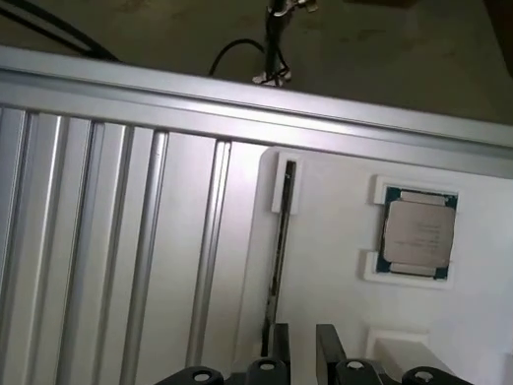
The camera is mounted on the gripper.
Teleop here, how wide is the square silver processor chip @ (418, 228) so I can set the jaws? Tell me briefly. About 0.041m across.
